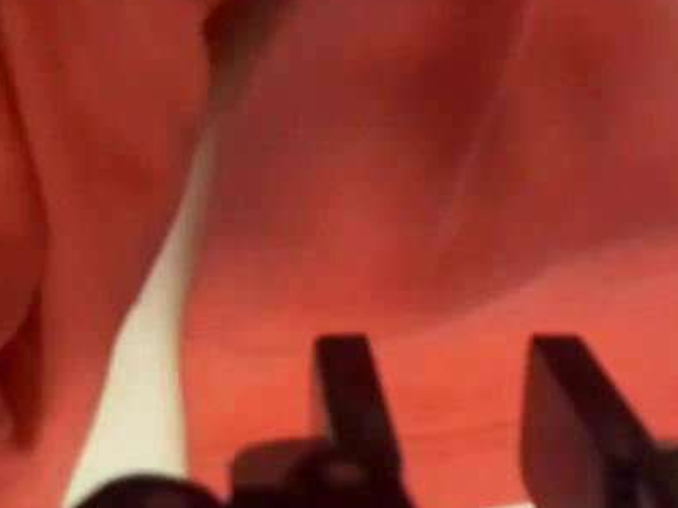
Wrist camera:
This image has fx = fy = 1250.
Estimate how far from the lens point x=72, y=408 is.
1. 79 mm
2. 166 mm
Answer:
2. 166 mm
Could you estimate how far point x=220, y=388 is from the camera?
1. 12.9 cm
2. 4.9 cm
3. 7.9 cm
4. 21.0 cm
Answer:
4. 21.0 cm
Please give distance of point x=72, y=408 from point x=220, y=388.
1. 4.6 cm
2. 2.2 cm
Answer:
1. 4.6 cm
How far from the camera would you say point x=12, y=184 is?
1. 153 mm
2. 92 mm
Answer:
1. 153 mm
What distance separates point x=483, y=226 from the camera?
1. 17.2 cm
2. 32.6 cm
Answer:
1. 17.2 cm
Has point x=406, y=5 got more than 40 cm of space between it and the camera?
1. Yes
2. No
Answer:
2. No
